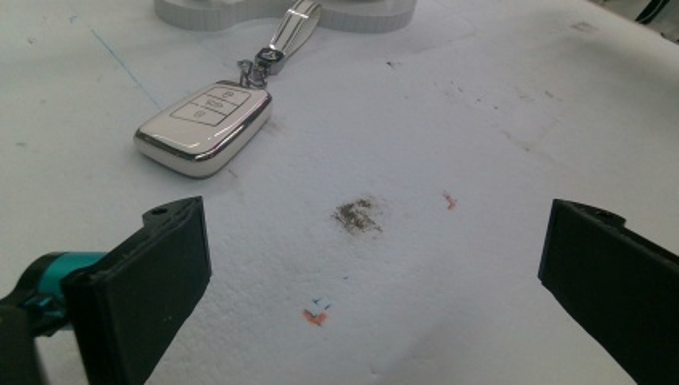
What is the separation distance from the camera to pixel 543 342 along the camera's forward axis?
5.88 inches

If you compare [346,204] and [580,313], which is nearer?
[580,313]

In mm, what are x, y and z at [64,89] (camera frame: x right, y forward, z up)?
(-148, 185, 56)

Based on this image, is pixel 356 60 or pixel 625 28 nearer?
pixel 356 60

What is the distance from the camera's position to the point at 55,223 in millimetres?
137

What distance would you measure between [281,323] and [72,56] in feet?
0.657

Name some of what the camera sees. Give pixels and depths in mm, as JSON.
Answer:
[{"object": "dark stain", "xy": [357, 217], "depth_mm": 171}, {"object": "fob", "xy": [202, 127], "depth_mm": 165}]

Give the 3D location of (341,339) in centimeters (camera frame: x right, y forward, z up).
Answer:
(0.1, 13.2, -5.6)

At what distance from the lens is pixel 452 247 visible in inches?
6.77

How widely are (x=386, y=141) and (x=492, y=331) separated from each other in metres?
0.117

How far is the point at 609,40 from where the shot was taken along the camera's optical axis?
447mm

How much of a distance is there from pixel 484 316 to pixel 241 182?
0.128 m

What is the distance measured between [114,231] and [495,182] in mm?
201

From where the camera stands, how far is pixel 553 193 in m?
0.217

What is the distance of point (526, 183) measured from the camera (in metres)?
0.217

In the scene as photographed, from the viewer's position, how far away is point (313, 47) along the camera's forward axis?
0.883ft

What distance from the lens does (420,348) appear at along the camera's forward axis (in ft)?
0.448

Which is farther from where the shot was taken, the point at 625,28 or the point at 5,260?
the point at 625,28
